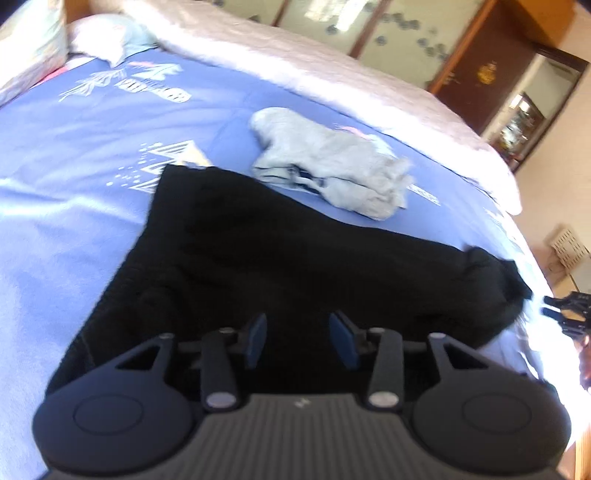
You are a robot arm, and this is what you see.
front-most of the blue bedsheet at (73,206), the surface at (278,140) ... blue bedsheet at (73,206)
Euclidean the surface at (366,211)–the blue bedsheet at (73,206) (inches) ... 14.7
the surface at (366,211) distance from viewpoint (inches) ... 15.4
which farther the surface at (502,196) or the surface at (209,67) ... surface at (502,196)
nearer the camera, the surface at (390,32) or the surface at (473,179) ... surface at (473,179)
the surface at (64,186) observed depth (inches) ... 9.1
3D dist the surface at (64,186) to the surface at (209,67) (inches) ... 22.5
